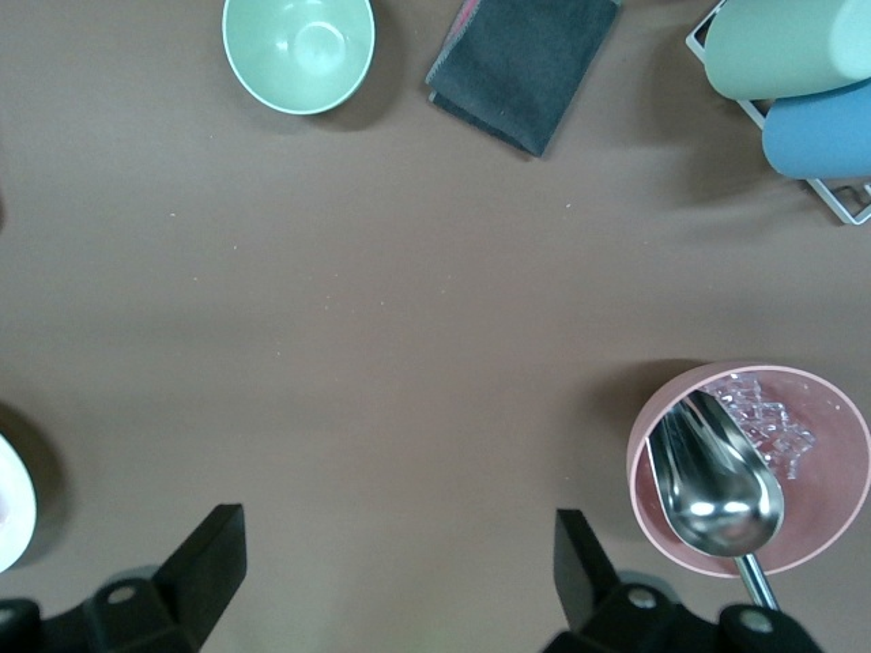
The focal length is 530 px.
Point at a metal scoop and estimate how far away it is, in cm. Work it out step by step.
Position in the image: (715, 490)
Edges: (680, 538), (774, 475)
Apparent size = √((774 − 680)² + (538 − 475)²) = 113 px
Actual size ≈ 9.5 cm
Depth = focal length × actual size ÷ apparent size = 530 × 9.5 ÷ 113 = 44.6 cm
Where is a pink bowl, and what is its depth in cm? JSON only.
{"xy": [832, 449], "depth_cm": 46.5}
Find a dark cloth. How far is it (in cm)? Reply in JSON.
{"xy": [523, 61], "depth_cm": 43.9}
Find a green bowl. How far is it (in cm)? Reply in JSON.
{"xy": [300, 48], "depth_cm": 44.7}
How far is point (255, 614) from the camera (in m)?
0.606
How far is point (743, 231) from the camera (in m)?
0.477
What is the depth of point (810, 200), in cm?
46.8
